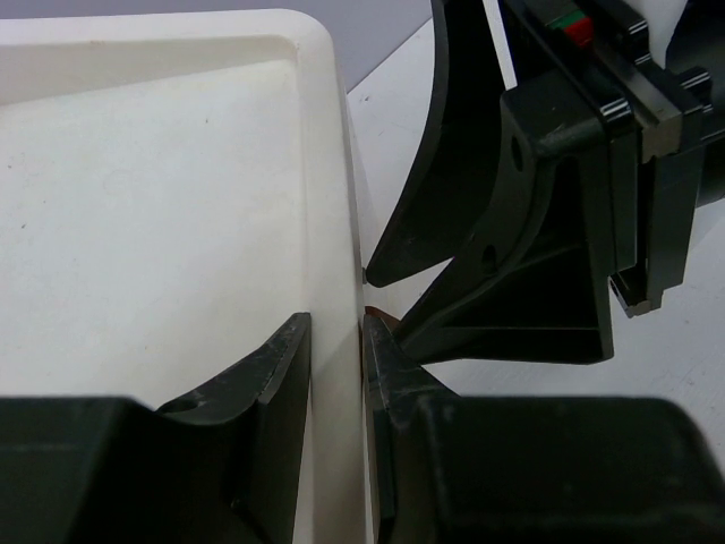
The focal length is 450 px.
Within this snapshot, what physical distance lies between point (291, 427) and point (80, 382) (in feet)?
0.313

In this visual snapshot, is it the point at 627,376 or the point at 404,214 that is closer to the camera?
the point at 404,214

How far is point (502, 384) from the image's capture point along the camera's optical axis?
1.182ft

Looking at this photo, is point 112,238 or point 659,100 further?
point 112,238

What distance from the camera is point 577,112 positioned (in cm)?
8.1

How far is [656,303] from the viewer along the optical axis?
0.459 feet

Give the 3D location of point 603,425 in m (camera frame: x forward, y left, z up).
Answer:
(0.032, -0.018, -0.011)

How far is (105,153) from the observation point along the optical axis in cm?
18.9

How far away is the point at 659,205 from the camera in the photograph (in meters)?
0.102

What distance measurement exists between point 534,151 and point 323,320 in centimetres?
8.7

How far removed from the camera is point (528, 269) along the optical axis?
0.132 m

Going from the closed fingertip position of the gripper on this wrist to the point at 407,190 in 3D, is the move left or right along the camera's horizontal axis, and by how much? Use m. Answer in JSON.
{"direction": "right", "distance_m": 0.026}

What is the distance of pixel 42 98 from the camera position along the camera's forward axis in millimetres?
198

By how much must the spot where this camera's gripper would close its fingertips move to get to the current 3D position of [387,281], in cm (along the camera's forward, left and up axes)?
(5.5, -2.1, 1.4)

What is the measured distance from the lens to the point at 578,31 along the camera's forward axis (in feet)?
0.291

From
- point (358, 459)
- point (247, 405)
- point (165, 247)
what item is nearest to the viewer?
point (247, 405)

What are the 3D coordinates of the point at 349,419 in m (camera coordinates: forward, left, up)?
(0.135, 0.001, -0.044)

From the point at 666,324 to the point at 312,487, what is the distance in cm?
34.4

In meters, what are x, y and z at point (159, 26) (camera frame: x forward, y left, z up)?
(0.191, 0.085, 0.108)

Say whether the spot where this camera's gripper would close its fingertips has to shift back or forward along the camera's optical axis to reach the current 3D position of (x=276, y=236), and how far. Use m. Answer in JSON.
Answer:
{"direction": "forward", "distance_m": 0.022}

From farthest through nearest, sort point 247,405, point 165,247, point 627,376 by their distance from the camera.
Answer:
point 627,376
point 165,247
point 247,405

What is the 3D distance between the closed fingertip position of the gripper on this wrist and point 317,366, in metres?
0.015

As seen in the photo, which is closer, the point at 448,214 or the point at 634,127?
the point at 634,127

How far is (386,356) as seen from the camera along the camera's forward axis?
10.5cm

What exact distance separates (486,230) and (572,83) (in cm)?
4.7

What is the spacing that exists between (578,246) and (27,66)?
23.0 centimetres

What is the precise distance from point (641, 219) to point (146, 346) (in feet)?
0.529
